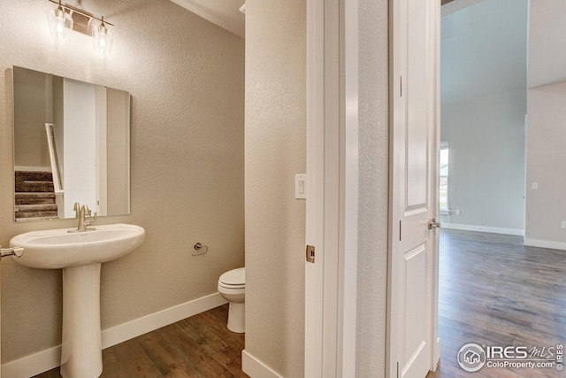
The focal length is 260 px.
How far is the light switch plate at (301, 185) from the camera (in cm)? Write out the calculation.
Edges: (300, 173), (300, 199)
Physical size ~ 12.5 cm
Size in the image = 199 - 173 = 26 px
Distance = focal length * physical size / size in the image = 260 * 12.5 / 26 = 125.0 cm
